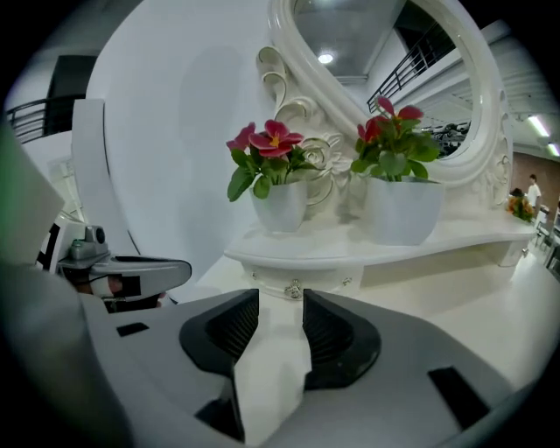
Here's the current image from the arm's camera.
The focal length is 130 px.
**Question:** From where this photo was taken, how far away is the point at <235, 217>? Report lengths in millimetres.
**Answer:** 332

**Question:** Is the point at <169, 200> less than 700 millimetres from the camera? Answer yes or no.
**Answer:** yes

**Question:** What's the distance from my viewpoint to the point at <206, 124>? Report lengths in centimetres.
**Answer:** 25.0

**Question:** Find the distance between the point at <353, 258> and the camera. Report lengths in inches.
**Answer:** 4.6

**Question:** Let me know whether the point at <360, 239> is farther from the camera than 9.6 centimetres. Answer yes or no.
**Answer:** yes

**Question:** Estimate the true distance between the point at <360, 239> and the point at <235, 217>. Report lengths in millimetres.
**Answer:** 286

